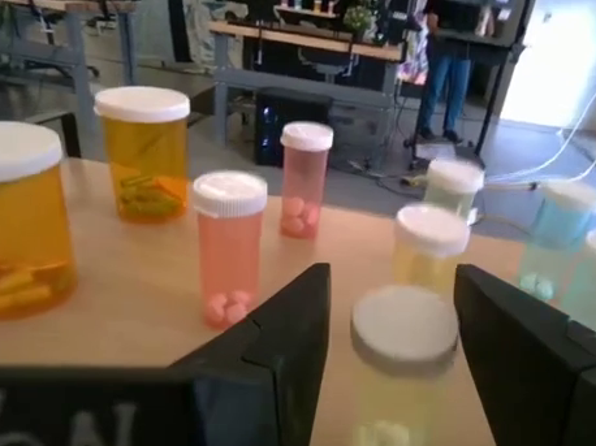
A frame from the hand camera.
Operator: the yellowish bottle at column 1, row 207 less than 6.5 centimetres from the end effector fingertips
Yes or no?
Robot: No
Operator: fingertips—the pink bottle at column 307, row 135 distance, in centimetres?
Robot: approx 13.5 centimetres
